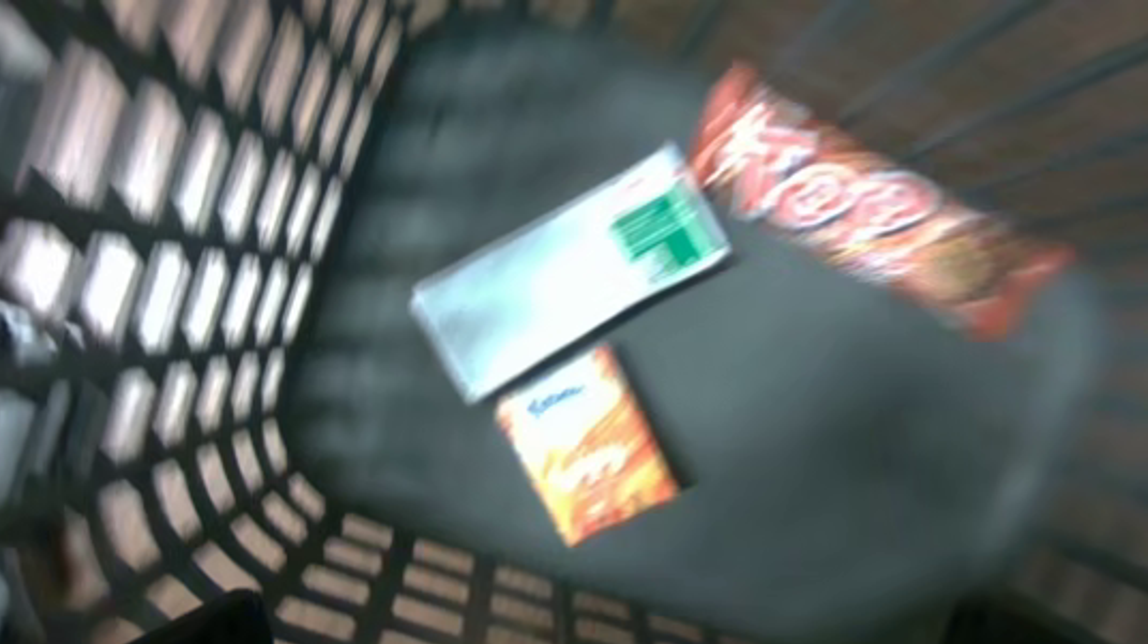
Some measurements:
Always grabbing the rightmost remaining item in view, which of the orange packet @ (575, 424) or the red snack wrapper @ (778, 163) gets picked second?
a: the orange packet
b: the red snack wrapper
a
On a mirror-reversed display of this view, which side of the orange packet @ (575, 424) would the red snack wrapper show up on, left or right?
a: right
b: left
b
